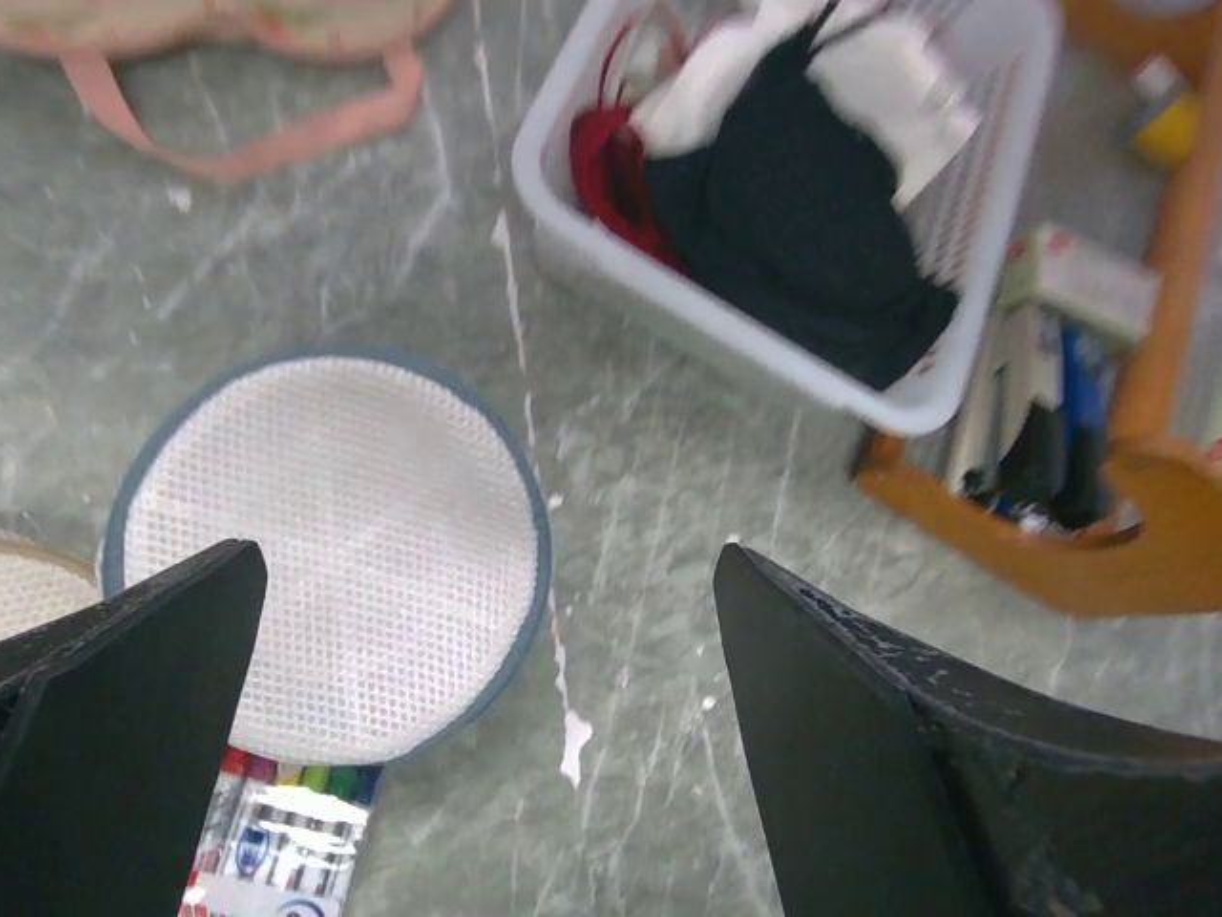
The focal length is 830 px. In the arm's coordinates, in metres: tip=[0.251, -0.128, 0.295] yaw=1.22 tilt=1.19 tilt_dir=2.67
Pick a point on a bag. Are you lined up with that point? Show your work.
Bag: at (60, 39)
Spot straight below the gripper: (367, 634)
Offset right in the image ≈ -0.160 m
Offset up in the image ≈ 0.276 m
Image right, in the arm's axes = (cos(yaw), sin(yaw)) = (cos(1.22), sin(1.22)) = (0.344, 0.939)
Image up, in the arm's axes = (-sin(yaw), cos(yaw)) = (-0.939, 0.344)
Move = offset right × image right + offset up × image up = -0.160 × (0.344, 0.939) + 0.276 × (-0.939, 0.344) = (-0.314, -0.055) m
Target = tip + move = (0.251, -0.128) + (-0.314, -0.055) = (-0.063, -0.183) m
Distance to move = √((-0.314)² + (-0.055)²) = 0.319 m
Lined up (within 0.02 m)? 0.319 ≥ 0.02, so no
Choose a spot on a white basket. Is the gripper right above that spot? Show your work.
White basket: at (598, 262)
Spot straight below the gripper: (367, 634)
Offset right in the image ≈ 0.095 m
Offset up in the image ≈ 0.173 m
Image right, in the arm's axes = (cos(yaw), sin(yaw)) = (cos(1.22), sin(1.22)) = (0.344, 0.939)
Image up, in the arm's axes = (-sin(yaw), cos(yaw)) = (-0.939, 0.344)
Move = offset right × image right + offset up × image up = 0.095 × (0.344, 0.939) + 0.173 × (-0.939, 0.344) = (-0.130, 0.149) m
Target = tip + move = (0.251, -0.128) + (-0.130, 0.149) = (0.121, 0.021) m
Distance to move = √((-0.130)² + 0.149²) = 0.198 m
Lined up (within 0.02 m)? 0.198 ≥ 0.02, so no
